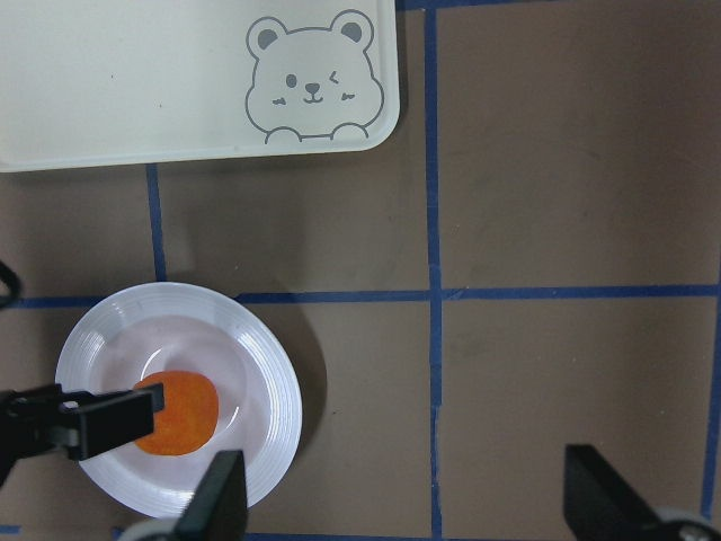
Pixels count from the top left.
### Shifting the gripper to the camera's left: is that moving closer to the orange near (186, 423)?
yes

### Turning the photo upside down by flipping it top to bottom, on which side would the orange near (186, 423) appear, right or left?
left

